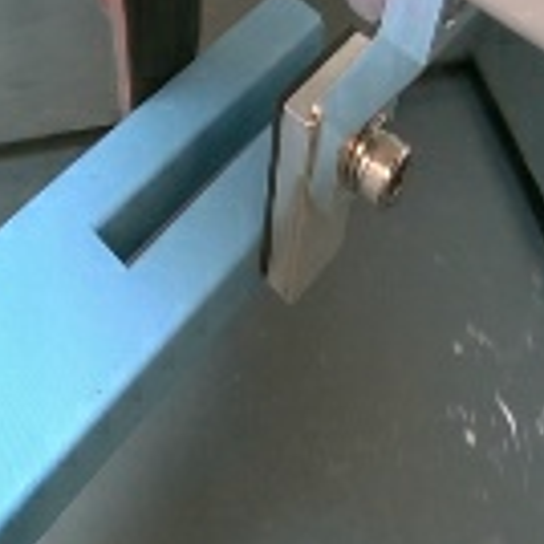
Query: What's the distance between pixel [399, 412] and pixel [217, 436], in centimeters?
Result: They're about 6.5 centimeters apart.
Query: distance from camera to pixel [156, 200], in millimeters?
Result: Depth: 146 millimeters.
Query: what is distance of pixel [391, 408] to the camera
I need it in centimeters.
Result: About 22.9 centimeters from the camera.
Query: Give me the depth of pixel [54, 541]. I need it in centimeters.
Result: Roughly 19.8 centimeters from the viewpoint.
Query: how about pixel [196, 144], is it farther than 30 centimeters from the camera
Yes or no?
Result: No.
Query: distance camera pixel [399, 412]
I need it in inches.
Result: Somewhere near 9.0 inches.
